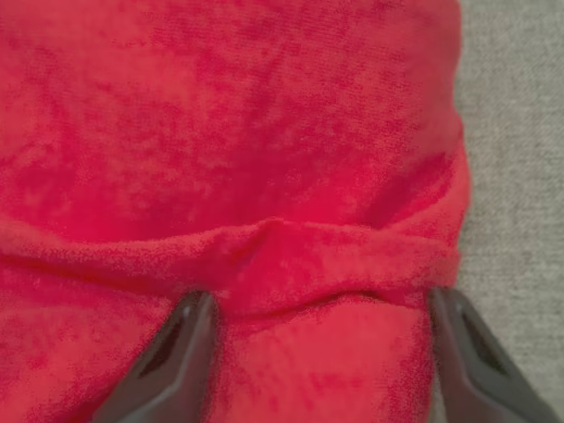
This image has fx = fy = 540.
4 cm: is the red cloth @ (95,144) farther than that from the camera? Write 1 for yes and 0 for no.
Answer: 1
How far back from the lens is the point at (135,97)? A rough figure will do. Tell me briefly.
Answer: From the lens, the point at (135,97) is about 10 cm away.
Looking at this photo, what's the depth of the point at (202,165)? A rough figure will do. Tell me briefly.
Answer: The estimated depth of the point at (202,165) from the camera is 10 cm.
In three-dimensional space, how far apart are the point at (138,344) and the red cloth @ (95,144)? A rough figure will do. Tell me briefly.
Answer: distance from the point at (138,344) to the red cloth @ (95,144) is roughly 4 cm
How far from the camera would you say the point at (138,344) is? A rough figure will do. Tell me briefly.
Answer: The camera sees the point at (138,344) at a depth of 10 cm.
